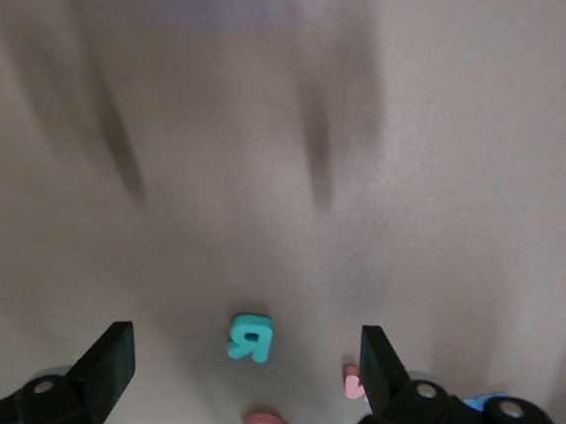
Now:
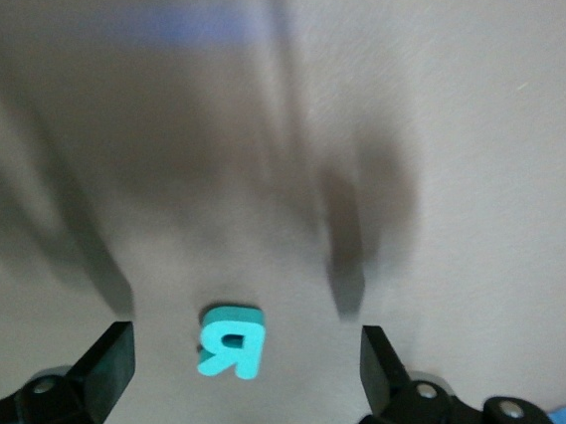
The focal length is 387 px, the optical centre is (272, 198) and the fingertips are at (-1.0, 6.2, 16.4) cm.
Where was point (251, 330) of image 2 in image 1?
[263, 331]
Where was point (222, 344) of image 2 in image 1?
[244, 339]
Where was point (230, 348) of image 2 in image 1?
[249, 342]
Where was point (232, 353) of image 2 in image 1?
[250, 345]
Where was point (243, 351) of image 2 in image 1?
[258, 344]
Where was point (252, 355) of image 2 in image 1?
[264, 347]
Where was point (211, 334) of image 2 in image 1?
[237, 332]
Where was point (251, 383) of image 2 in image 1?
[263, 365]
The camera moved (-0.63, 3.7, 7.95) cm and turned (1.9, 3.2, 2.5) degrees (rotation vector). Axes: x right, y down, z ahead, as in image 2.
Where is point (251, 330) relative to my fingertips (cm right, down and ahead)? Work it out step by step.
In image 1: (263, 331)
Lens distortion: small
Without the rotation = (263, 331) rotated by (-1.9, -3.2, -2.5) degrees = (247, 347)
Parallax in y = 347 − 330 = 17 px
Pixels from centre = 347 − 198 = 149 px
Depth = (focal length × move down − pixels from centre × move ahead) ÷ parallax = (387 × 3.7 − 149 × 7.95) ÷ 17 = (1431.9 − 1184.55) ÷ 17 = 247.35 ÷ 17 = 14.5 cm
Right of the camera = (x − centre x) × depth ÷ focal length = (251 − 272) × 14.5 ÷ 387 = -0.8 cm
Down from the camera = (y − centre y) × depth ÷ focal length = (330 − 198) × 14.5 ÷ 387 = 4.9 cm
From the fingertips = (right, down, depth) − fingertips = (-0.8, 4.9, 14.5) − (-1.0, 6.2, 16.4) = (0.2, -1.3, -1.9) cm
Between the fingers? maybe
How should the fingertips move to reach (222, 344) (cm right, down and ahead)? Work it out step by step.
In image 1: (244, 339)
Lens distortion: small, but the point shifts too little to triangulate reliably
Estimated depth ≈ 15.5 cm
Right of the camera = (x − centre x) × depth ÷ focal length = (222 − 272) × 15.5 ÷ 387 = -2.0 cm
Down from the camera = (y − centre y) × depth ÷ focal length = (344 − 198) × 15.5 ÷ 387 = 5.8 cm
From the fingertips = (right, down, depth) − fingertips = (-2.0, 5.8, 15.5) − (-1.0, 6.2, 16.4) = (-1.0, -0.4, -0.9) cm
Between the fingers? yes
